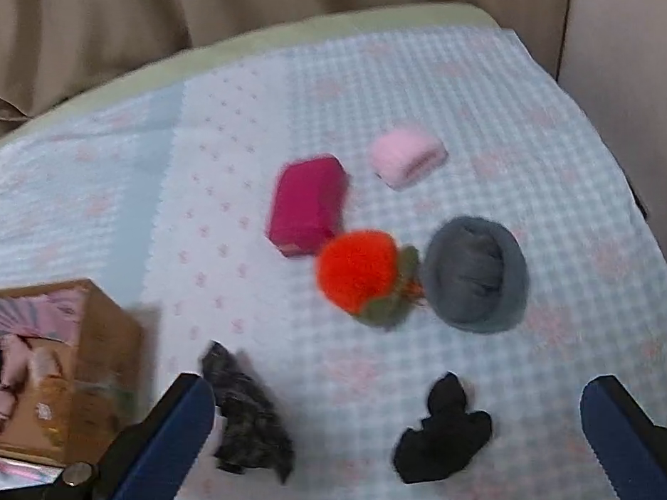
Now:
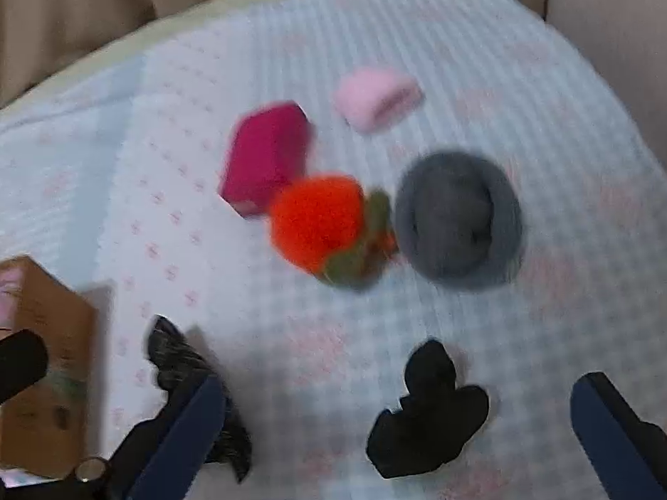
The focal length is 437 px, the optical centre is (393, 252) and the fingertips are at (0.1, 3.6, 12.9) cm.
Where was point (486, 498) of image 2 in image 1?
out of view
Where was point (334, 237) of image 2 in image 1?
[371, 285]
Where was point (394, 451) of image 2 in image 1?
[415, 462]
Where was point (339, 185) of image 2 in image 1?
[377, 240]
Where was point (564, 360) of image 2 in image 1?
[556, 393]
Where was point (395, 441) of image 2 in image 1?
[416, 453]
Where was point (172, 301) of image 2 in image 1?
[220, 327]
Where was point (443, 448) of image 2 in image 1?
[456, 460]
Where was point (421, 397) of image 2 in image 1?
[439, 418]
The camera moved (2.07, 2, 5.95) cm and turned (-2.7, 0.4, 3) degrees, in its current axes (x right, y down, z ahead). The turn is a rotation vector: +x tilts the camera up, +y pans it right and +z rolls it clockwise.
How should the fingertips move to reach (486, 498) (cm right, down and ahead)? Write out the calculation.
Match in image 1: out of view, so can't triangulate
Estimated depth: about 22.7 cm
Right of the camera: about 5.6 cm
Down from the camera: about 14.7 cm
From the fingertips = (right, down, depth) - fingertips = (5.6, 14.7, 22.7) - (0.1, 3.6, 12.9) = (5.5, 11.1, 9.8) cm
Would the fingertips close on that exact spot? no
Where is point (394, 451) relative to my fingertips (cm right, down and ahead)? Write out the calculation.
Match in image 1: (415, 462)
Lens distortion: too large to triangulate
Estimated depth: about 23.4 cm
Right of the camera: about 0.0 cm
Down from the camera: about 11.5 cm
From the fingertips = (right, down, depth) - fingertips = (0.0, 11.5, 23.4) - (0.1, 3.6, 12.9) = (-0.1, 7.9, 10.5) cm
Would the fingertips close on that exact spot? no
